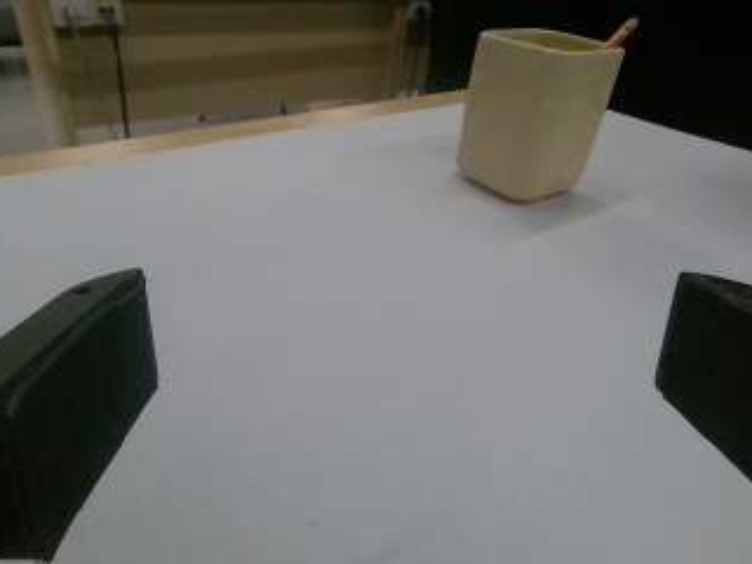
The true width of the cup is 0.100 metres.
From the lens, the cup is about 0.336 metres away.
